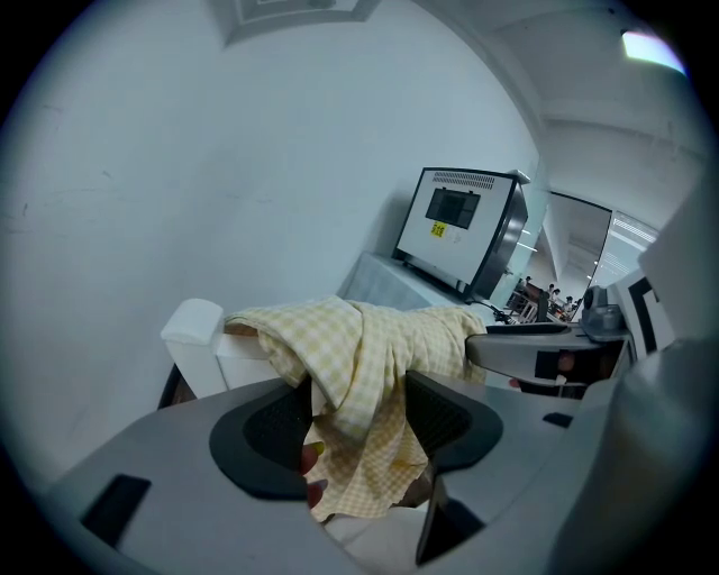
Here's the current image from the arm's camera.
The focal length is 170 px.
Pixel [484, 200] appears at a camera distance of 46.5 centimetres.
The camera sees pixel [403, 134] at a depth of 66.4 centimetres.
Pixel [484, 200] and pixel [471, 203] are 5.0 centimetres apart.
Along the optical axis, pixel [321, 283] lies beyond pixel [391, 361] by 81.4 centimetres.
